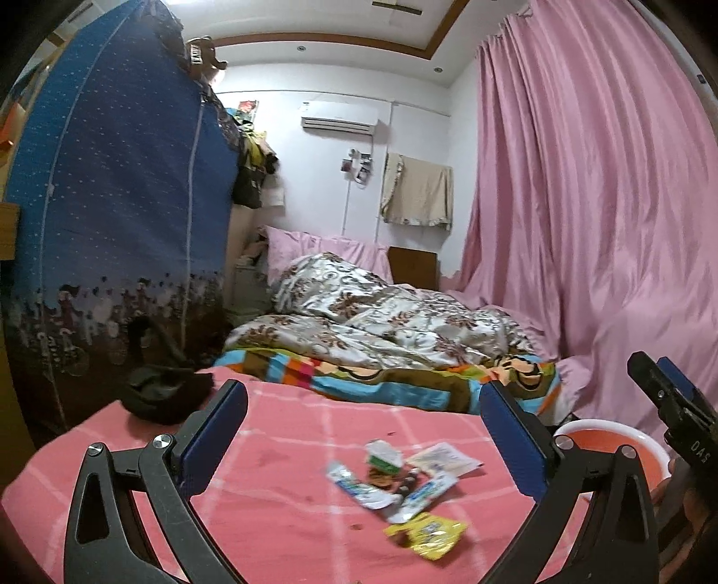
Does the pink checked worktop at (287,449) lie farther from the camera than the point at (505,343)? Nope
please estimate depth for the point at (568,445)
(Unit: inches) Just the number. 2
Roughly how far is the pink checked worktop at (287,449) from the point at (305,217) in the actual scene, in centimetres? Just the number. 262
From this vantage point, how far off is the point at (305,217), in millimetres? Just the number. 2633
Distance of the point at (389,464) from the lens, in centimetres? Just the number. 24
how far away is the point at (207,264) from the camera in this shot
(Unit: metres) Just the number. 1.39
